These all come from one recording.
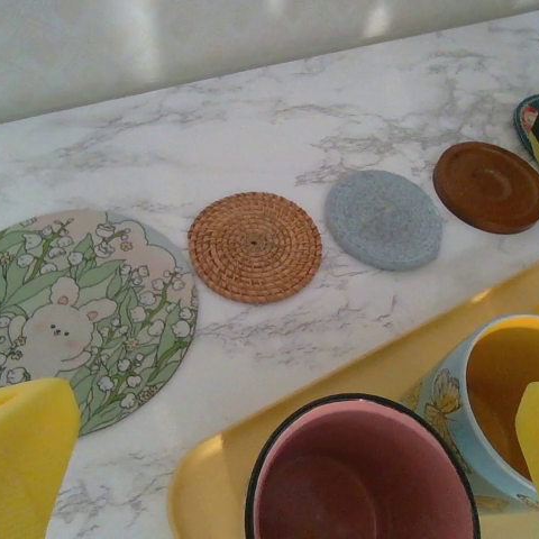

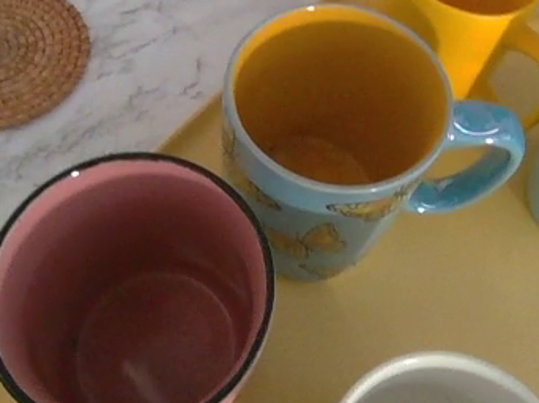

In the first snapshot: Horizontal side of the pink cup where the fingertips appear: left
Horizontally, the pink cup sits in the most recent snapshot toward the left.
